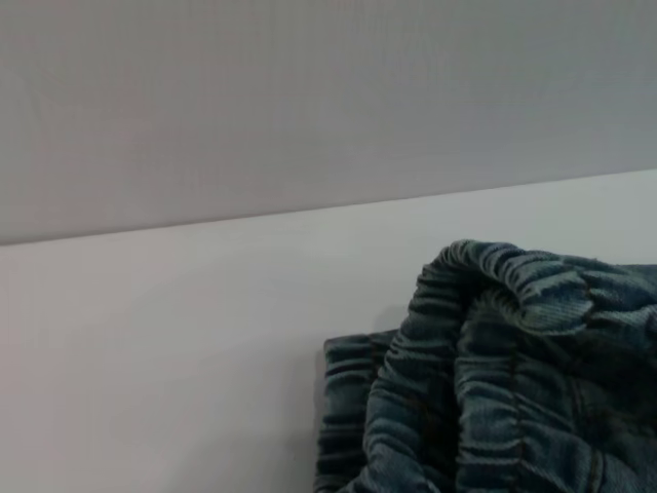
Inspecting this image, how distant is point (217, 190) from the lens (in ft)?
1.09

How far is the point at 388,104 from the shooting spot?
30.8 centimetres

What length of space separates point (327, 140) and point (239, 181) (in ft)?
0.17

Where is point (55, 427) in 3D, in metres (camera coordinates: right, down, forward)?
(-0.112, 0.076, 0.267)

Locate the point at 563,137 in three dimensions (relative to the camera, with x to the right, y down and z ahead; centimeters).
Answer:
(13.3, -6.2, 34.8)

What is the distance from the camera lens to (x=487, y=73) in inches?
11.99

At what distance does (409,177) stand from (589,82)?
0.10m

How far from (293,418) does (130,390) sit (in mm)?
73

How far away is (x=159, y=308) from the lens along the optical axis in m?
0.31

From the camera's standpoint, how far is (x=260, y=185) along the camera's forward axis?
336mm

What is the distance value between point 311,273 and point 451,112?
110 mm

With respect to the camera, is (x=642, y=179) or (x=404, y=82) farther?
(x=642, y=179)

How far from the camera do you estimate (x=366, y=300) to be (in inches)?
12.72

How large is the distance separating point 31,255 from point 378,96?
0.20m

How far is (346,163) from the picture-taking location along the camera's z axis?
33.4cm

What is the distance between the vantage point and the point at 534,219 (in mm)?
365

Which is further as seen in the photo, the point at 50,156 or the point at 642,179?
the point at 642,179

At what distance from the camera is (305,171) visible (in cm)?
33.3

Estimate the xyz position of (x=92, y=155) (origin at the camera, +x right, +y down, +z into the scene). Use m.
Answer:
(-0.109, -0.045, 0.300)

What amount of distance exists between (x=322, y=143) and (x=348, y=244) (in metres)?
0.06
